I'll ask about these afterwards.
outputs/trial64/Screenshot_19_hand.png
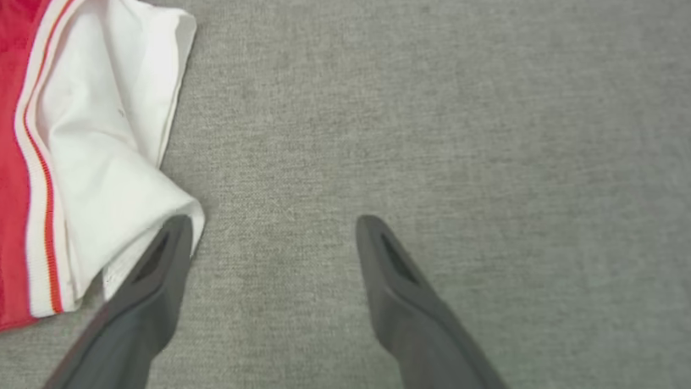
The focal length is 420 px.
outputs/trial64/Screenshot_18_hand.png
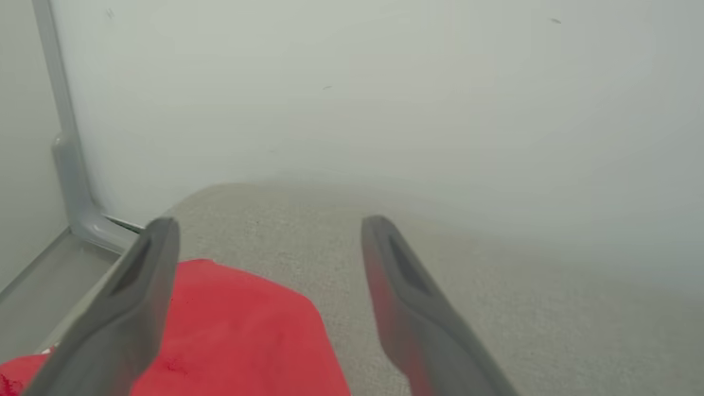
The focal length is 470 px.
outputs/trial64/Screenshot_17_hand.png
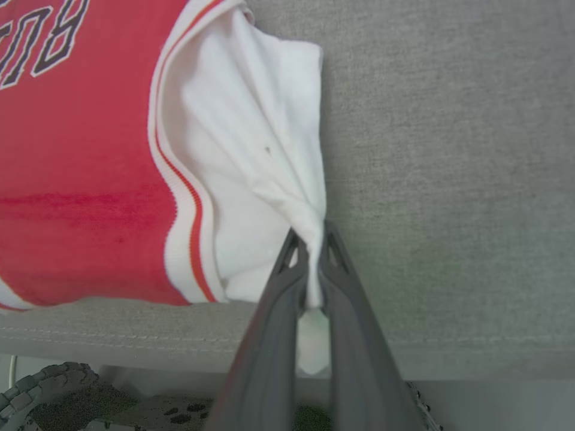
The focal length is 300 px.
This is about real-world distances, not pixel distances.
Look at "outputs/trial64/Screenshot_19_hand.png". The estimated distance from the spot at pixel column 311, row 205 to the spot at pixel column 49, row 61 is 12.0 centimeters.
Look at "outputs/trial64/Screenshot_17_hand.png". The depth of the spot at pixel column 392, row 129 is 11.7 centimeters.
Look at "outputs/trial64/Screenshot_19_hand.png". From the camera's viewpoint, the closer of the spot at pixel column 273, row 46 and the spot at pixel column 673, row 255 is the spot at pixel column 673, row 255.
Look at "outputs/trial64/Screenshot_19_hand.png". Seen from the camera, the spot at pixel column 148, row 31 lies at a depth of 16.4 centimeters.
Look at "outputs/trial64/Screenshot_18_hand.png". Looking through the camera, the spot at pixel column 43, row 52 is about 58.7 centimeters away.
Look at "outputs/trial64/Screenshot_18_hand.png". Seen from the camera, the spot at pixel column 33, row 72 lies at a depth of 58.0 centimeters.
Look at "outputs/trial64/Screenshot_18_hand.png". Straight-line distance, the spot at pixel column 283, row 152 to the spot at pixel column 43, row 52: 36.8 centimeters.
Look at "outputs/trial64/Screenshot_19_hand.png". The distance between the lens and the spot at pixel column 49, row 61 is 14.8 centimeters.
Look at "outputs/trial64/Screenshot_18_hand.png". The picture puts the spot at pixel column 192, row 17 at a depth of 54.4 centimeters.
